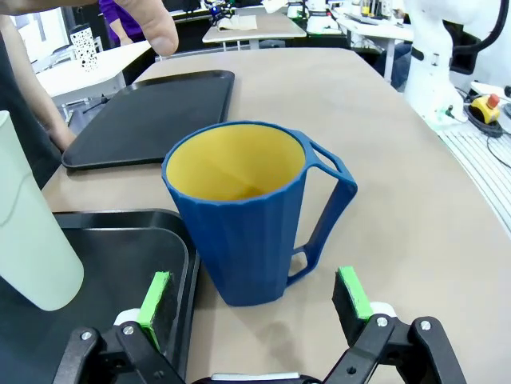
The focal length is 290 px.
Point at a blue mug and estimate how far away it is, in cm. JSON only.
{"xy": [235, 175], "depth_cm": 20.1}
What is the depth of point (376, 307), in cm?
10.1
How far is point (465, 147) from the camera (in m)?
0.600
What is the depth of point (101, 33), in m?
3.468
